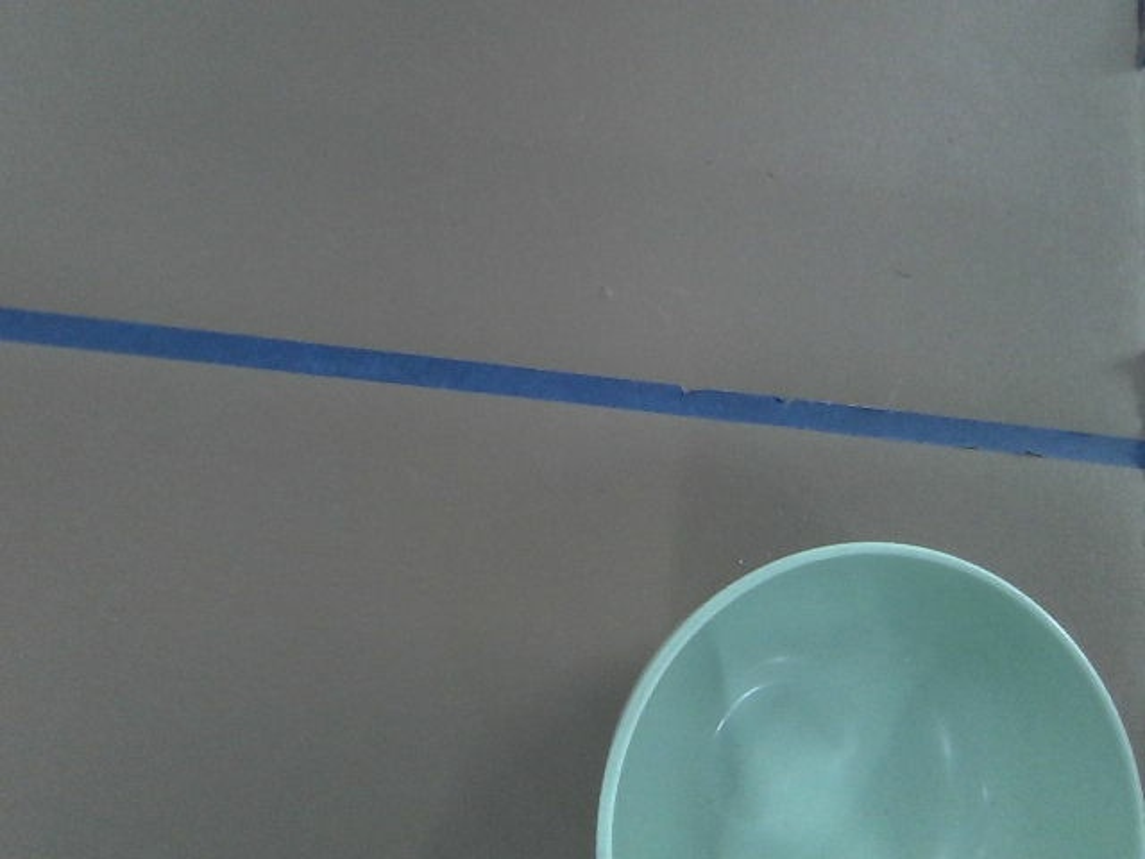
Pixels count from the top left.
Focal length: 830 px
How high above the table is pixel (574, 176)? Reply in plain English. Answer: Relative to the table, the height of pixel (574, 176) is 0.0 inches.
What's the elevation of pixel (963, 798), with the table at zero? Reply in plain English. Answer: Pixel (963, 798) is 0.6 inches above the table.
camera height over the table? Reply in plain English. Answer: The camera is 9.9 inches above the table.
